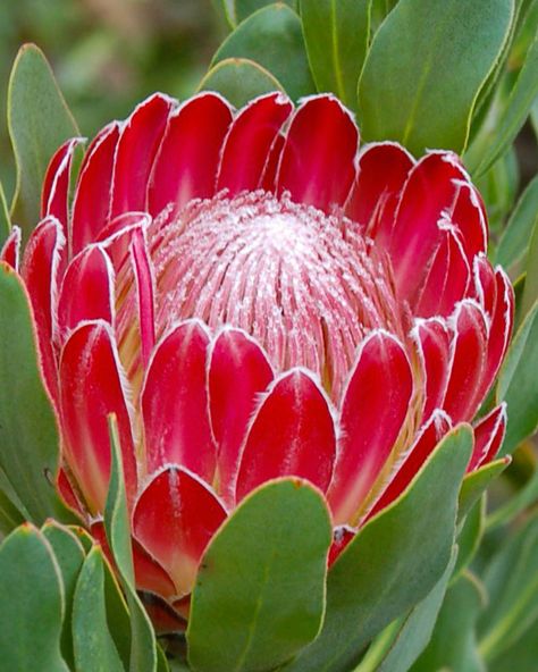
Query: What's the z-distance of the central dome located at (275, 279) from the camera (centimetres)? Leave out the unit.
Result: 41.4
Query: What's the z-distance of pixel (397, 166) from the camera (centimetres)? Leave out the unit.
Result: 44.0
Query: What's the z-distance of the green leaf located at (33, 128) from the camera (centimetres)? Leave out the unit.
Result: 44.8
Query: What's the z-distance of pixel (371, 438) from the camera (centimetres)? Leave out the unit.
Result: 38.9
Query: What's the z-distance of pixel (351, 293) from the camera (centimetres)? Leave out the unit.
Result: 41.8
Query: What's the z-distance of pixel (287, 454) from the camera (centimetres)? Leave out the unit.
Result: 38.0
